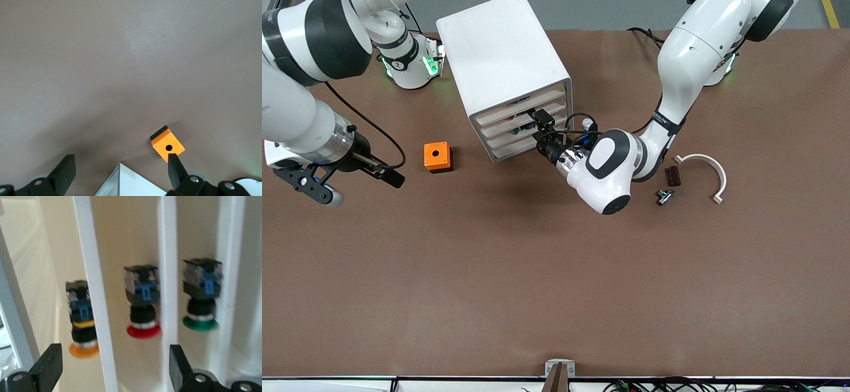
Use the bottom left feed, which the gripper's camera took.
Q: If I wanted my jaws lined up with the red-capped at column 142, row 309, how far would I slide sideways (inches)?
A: right by 1.0 inches
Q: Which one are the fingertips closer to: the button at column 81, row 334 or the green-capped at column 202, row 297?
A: the button
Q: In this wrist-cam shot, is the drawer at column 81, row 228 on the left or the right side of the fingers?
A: left
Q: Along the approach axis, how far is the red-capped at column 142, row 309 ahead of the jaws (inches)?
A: about 3.0 inches
